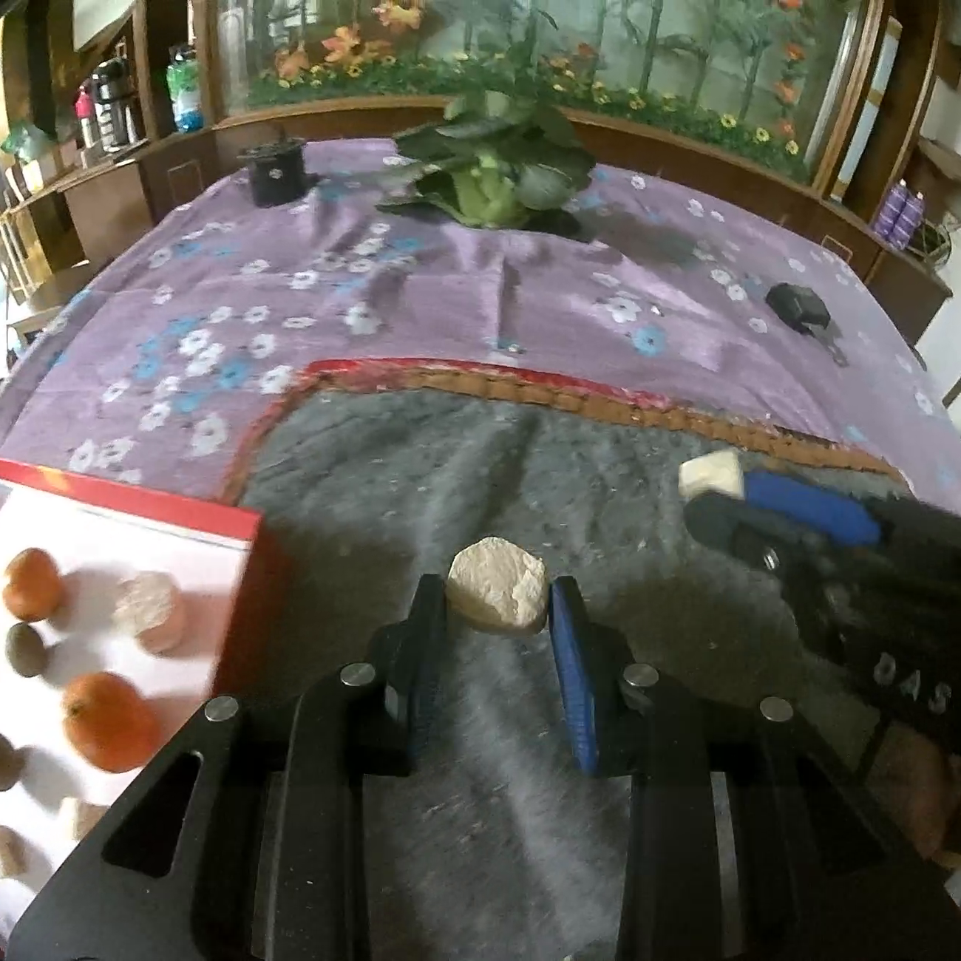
<question>Using screen coordinates where y increases downward, is the dy needed to move a cursor from the pale fruit chunk to the leafy green plant negative or positive? Return JSON.</question>
<answer>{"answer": "negative"}</answer>
<question>Spin the picture half a turn in its own plane. Which side of the black cup is the leafy green plant on then, left or right? Return JSON.</question>
<answer>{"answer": "left"}</answer>
<question>Wiping the photo from its right edge toward its left edge, which gets reached sooner, the black cup or the pale fruit chunk? Return JSON.</question>
<answer>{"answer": "the pale fruit chunk"}</answer>
<question>From the camera's view, which side of the black key fob should I push, left or right, to slide it toward the pale fruit chunk? Return JSON.</question>
<answer>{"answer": "right"}</answer>
<question>If a loop walks image rows from top to bottom, which of the leafy green plant or the pale fruit chunk does it hit last? Return JSON.</question>
<answer>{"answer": "the pale fruit chunk"}</answer>
<question>If you reflected this image in a mirror held along its bottom edge, would the reflection show the leafy green plant to the right or left of the black key fob? Return JSON.</question>
<answer>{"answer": "left"}</answer>
